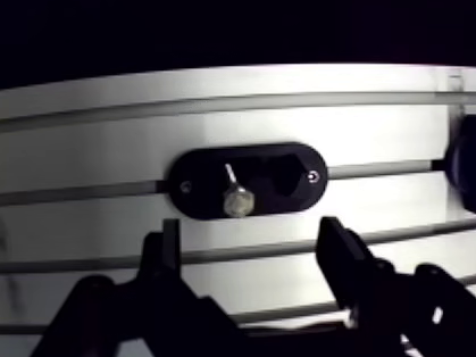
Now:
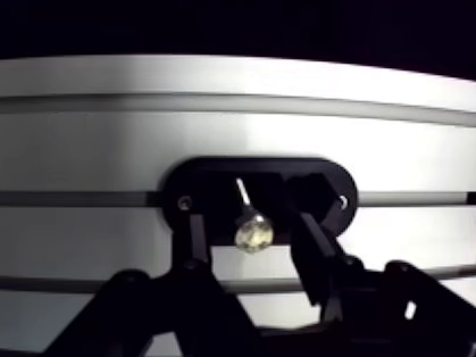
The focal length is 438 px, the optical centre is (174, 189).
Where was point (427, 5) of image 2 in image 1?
[378, 5]
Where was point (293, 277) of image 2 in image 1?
[284, 243]
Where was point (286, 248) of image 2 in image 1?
[275, 218]
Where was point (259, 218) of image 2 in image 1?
[241, 190]
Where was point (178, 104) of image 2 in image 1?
[178, 108]
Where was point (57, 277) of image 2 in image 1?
[90, 258]
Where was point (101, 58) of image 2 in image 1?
[112, 78]
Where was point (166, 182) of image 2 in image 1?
[170, 172]
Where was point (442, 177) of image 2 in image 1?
[404, 149]
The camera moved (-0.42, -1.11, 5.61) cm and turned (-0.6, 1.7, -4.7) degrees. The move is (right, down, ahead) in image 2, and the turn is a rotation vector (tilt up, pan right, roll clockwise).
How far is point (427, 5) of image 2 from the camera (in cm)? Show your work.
Same point in image 1: (378, 5)
Lens distortion: too large to triangulate
Depth by eye ~ 21.0 cm
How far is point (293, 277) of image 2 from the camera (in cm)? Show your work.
Same point in image 1: (284, 243)
Lens distortion: too large to triangulate
Depth by eye ~ 24.2 cm
